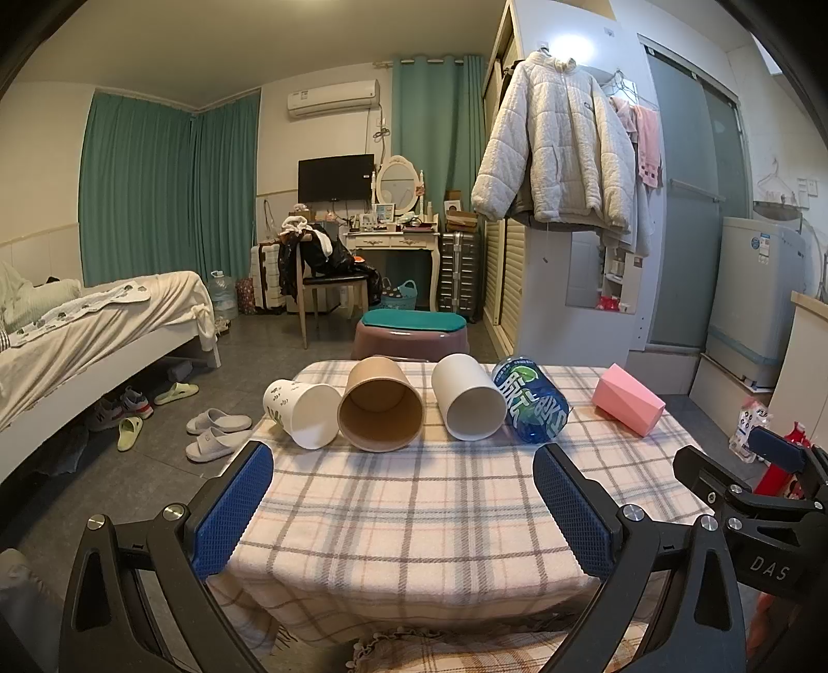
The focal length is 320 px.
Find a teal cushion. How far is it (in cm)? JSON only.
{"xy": [414, 321], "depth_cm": 93.1}
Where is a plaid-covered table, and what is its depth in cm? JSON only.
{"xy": [393, 508], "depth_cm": 25.5}
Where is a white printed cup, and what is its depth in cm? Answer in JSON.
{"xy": [303, 411], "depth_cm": 31.2}
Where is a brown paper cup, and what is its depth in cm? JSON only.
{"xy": [380, 404], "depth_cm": 38.3}
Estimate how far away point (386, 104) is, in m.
2.261
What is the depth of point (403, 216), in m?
2.459
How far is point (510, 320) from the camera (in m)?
1.694
